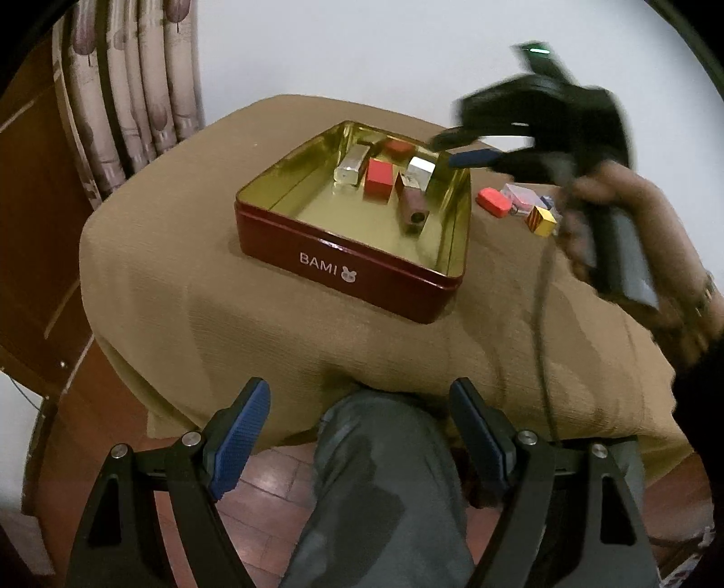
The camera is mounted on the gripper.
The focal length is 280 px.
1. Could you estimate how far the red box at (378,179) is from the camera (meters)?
Roughly 0.279 meters from the viewpoint.
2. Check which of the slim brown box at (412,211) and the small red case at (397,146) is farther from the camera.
The small red case, I'd say.
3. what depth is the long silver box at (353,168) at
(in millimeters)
It's 278 millimeters away.
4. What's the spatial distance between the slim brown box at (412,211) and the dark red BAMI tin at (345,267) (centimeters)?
It's about 11.6 centimeters.
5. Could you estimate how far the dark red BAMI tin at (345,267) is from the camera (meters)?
Estimated at 0.179 meters.
